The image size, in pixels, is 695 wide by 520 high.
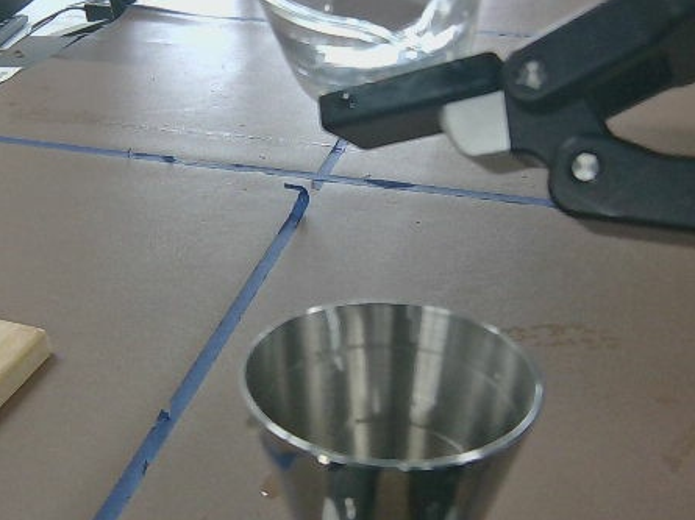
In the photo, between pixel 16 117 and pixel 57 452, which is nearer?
pixel 57 452

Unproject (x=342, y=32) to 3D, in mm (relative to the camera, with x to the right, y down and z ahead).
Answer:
(-1, -45, 142)

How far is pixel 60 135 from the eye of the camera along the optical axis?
2.156ft

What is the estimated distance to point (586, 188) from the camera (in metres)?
0.127

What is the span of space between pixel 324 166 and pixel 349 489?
459mm

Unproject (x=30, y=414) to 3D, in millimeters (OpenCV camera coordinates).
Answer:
(-164, 80, 373)

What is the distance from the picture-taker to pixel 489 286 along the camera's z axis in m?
0.460

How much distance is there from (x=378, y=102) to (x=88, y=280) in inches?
14.63

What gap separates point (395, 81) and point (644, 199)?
52 millimetres

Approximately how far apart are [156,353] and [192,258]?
0.311 feet

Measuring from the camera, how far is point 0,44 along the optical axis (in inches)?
46.30

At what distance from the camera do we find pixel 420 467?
0.154m

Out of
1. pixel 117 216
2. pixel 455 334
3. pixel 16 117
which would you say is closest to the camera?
pixel 455 334

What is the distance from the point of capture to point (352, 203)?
1.795 ft

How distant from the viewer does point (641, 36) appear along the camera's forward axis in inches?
4.71

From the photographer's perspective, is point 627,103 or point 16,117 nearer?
point 627,103

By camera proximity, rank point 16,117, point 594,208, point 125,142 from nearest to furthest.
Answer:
point 594,208, point 125,142, point 16,117

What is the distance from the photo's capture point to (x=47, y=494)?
0.333 m

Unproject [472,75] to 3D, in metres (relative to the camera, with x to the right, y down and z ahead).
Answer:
(0.023, -0.035, 0.136)

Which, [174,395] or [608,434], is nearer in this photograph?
[608,434]

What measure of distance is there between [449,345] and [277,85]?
1.935 ft

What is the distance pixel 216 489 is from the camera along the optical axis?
1.100 ft

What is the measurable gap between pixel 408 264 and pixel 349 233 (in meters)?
0.055
